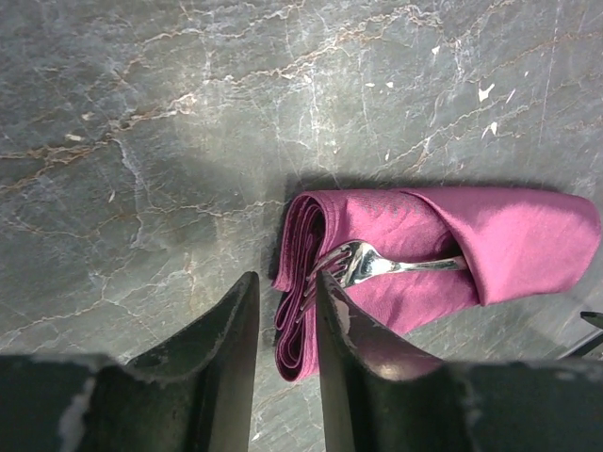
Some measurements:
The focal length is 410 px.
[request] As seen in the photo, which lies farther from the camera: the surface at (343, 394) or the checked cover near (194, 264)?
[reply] Not visible.
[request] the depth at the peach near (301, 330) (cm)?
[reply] No peach in view.
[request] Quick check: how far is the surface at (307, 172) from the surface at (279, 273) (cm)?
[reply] 4.5
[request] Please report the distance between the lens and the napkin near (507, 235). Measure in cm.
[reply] 24.0
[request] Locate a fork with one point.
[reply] (366, 264)
